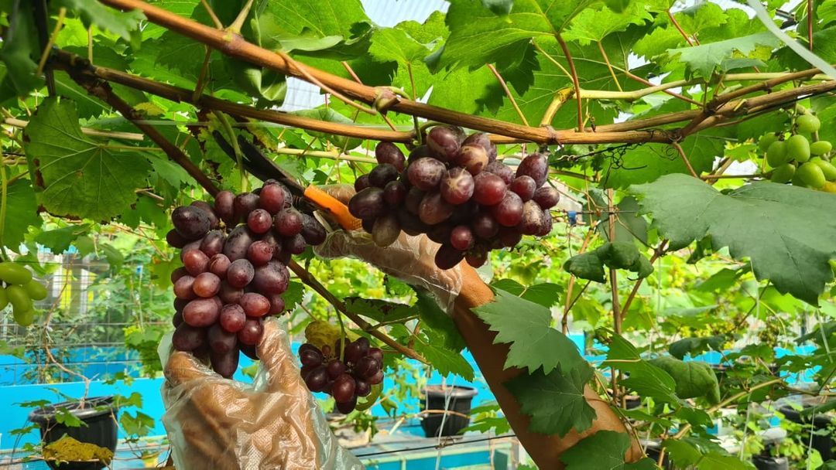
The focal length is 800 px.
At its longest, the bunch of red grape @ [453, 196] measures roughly 13cm.
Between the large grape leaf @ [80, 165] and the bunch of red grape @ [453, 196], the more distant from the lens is the large grape leaf.
